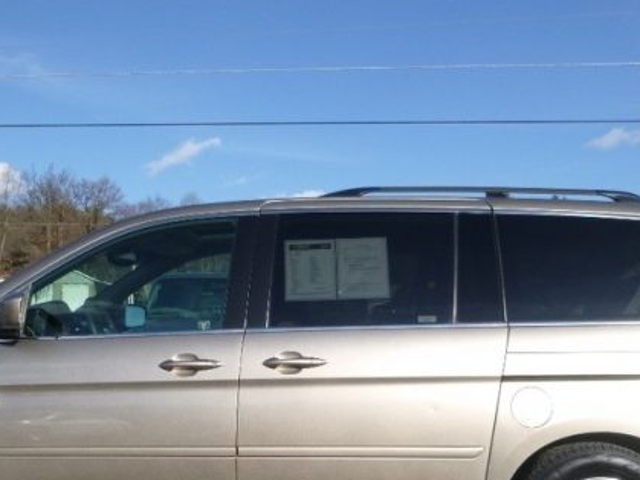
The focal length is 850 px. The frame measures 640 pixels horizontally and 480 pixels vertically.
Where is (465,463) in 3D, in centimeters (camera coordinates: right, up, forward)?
(64, -98, 367)

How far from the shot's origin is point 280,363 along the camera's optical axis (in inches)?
147

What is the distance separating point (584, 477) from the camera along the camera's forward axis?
3688 millimetres

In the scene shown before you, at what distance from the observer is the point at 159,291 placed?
414cm

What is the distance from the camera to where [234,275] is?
4002mm

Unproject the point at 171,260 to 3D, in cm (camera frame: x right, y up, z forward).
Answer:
(-74, -11, 420)

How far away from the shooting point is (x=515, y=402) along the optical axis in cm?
369

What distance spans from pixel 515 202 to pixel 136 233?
1860mm

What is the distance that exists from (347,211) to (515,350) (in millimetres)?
1035

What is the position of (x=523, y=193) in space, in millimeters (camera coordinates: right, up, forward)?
(1010, 225, 4307)

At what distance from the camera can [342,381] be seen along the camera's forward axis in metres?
3.71

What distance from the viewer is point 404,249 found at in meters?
4.01

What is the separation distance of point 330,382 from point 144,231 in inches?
48.2

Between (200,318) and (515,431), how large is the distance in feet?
4.97

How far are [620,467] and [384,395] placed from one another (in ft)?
3.54

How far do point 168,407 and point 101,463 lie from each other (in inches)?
16.2

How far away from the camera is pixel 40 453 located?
148 inches

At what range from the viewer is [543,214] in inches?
161
